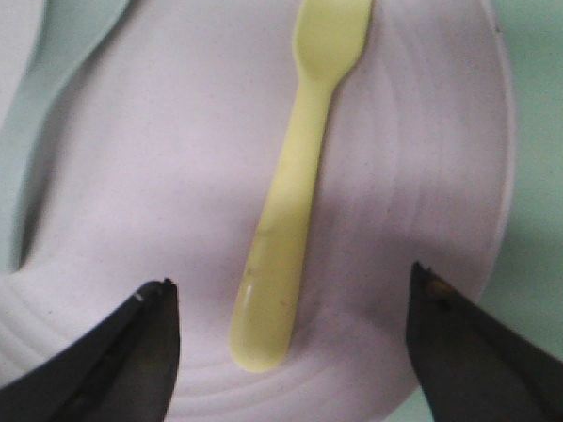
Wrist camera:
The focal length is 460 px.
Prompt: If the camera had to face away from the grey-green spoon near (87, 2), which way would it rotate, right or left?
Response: right

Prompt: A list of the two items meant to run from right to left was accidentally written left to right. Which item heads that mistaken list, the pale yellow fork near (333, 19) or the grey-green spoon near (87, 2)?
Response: the grey-green spoon

